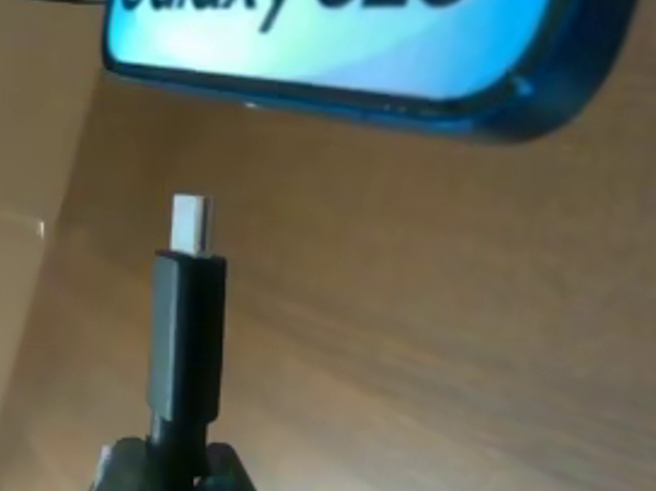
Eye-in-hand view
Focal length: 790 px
Query: Which is further into the scene, point (616, 257) or point (434, 296)?
Result: Comparing point (616, 257) with point (434, 296), the object at greater depth is point (434, 296).
Query: How far from the camera would you say point (553, 284) is? Give it in centimetres. Round it.
Result: Point (553, 284) lies at roughly 41 cm from the camera.
Query: Can you tell if point (180, 373) is more than 20 cm away from the camera?
Result: no
Query: Tell me the distance from the viewpoint to point (637, 349). Give it in centimetres. Round it.
Result: Looking through the camera, point (637, 349) is about 37 cm away.
Query: How much is the distance from point (616, 257) to point (76, 458)? Give it in centimetres. Round it.
Result: Straight-line distance, point (616, 257) to point (76, 458): 52 cm.
Query: Which has the larger distance to the camera, point (76, 458) or point (255, 308)?
Result: Between point (76, 458) and point (255, 308), the object deeper in the scene is point (76, 458).
